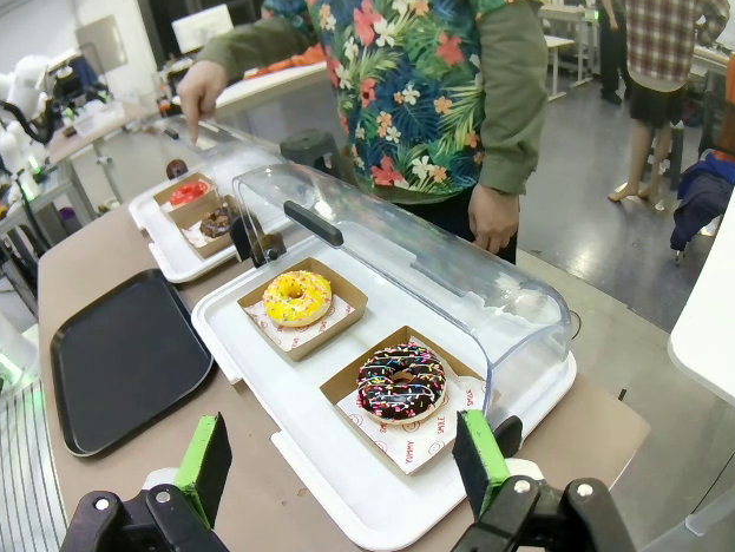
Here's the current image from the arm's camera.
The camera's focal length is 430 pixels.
Measured from the camera, the point at (477,76) is 0.58 meters away.
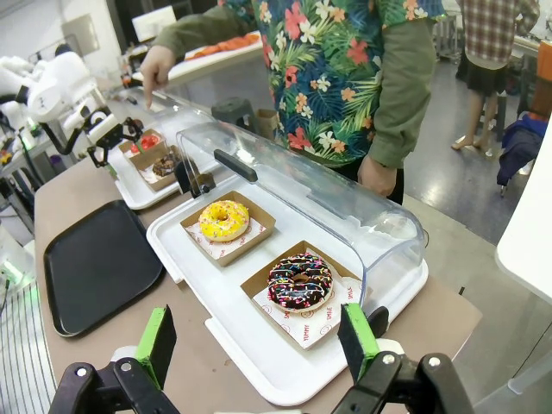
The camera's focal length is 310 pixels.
Measured from the camera, the donut located at (165,165) is 0.77 meters away.
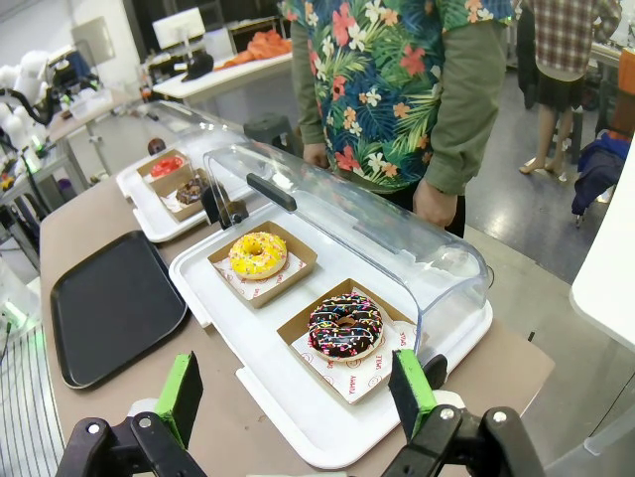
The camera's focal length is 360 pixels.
Measured from the camera, the point at (216,287) is 0.56 meters away.
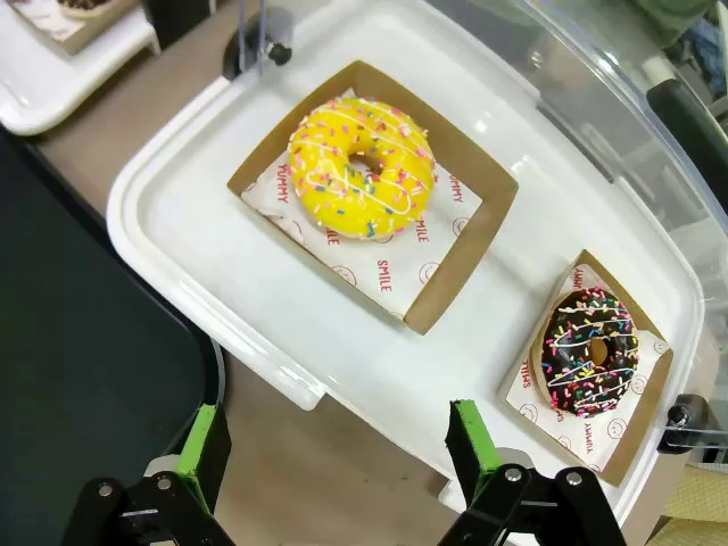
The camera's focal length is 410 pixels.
Measured from the camera, the yellow donut located at (360,168) is 0.25 meters away.
